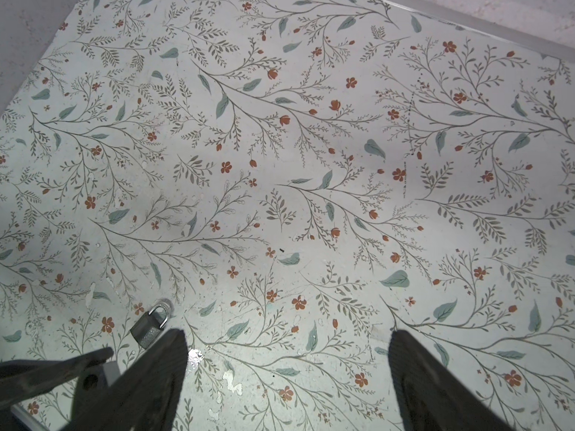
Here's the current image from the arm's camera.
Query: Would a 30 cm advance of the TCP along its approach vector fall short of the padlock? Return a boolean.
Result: False
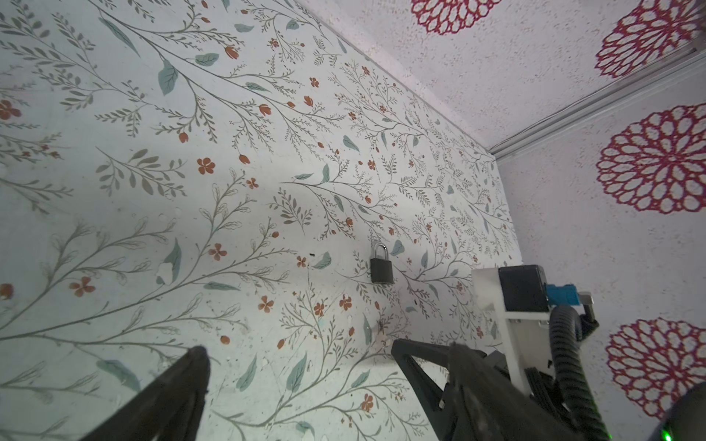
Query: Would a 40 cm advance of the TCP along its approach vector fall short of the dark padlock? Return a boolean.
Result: False
